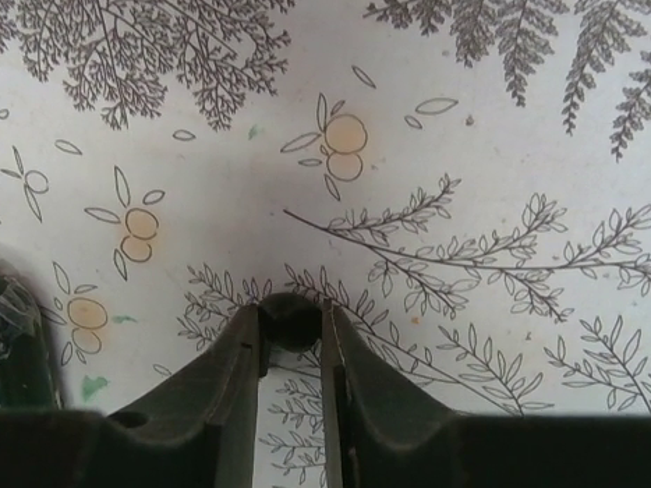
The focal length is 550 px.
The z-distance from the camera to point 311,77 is 5 inches.
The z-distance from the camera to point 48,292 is 6 inches.
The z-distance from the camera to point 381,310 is 6 inches.
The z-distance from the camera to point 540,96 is 5 inches.
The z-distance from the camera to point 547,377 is 6 inches.
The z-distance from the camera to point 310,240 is 6 inches.
